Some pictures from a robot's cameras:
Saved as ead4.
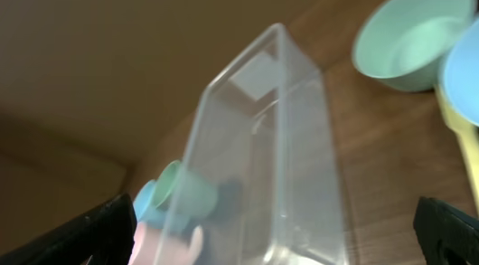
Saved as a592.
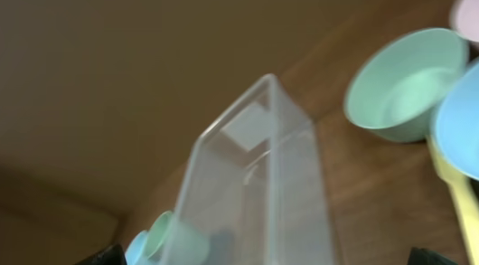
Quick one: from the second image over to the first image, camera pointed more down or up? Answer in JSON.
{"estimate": "down"}
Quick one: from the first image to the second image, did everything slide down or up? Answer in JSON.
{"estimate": "down"}
